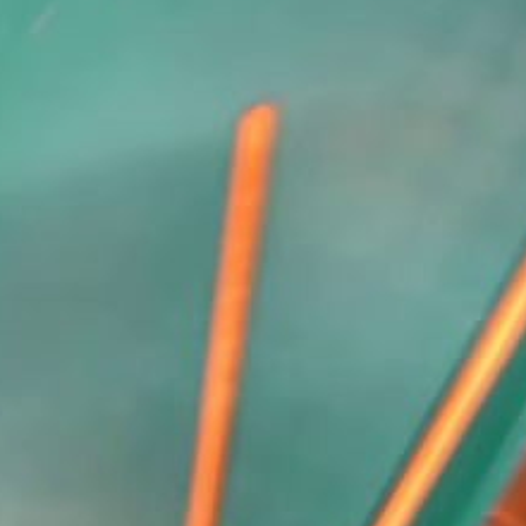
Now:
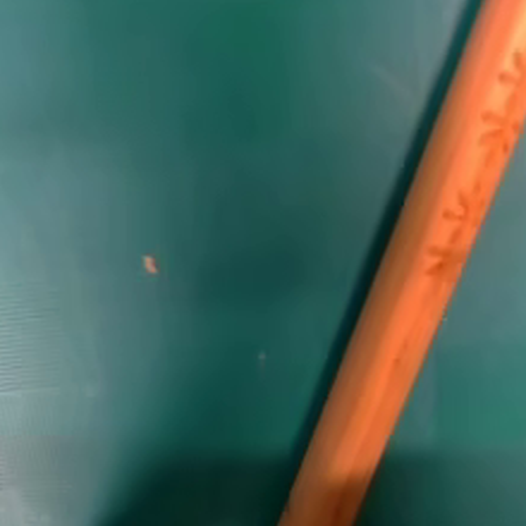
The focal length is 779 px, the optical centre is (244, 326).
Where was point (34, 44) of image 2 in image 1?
[87, 298]
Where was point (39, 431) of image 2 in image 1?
[104, 454]
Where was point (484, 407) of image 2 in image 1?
[291, 415]
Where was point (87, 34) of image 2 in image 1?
[107, 291]
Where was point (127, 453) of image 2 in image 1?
[143, 458]
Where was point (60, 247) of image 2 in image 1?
[105, 374]
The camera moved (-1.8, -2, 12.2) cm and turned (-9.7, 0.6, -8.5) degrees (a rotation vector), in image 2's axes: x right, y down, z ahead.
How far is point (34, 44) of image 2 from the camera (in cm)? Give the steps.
Same point in image 1: (87, 298)
Lens distortion: small
Corrected for the turn = (87, 298) rotated by (9.7, -0.6, 8.5) degrees = (91, 140)
Disparity in y = 140 - 44 = 96 px
Pixels from centre = 140 - 326 = -186 px
Depth = (focal length * move down - pixels from centre * move ahead) / disparity = (779 * (-2) - (-186) * 12.2) / 96 = (-1558 - (-2269.2)) / 96 = 711.2 / 96 = 7.4 cm
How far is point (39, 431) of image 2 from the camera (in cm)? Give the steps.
Same point in image 1: (104, 454)
Lens distortion: small
Corrected for the turn = (104, 454) rotated by (9.7, -0.6, 8.5) degrees = (90, 299)
Disparity in y = 299 - 431 = -132 px
Pixels from centre = 299 - 326 = -27 px
Depth = (focal length * move down - pixels from centre * move ahead) / disparity = (779 * (-2) - (-27) * 12.2) / (-132) = (-1558 - (-329.4)) / (-132) = -1228.6 / (-132) = 9.3 cm
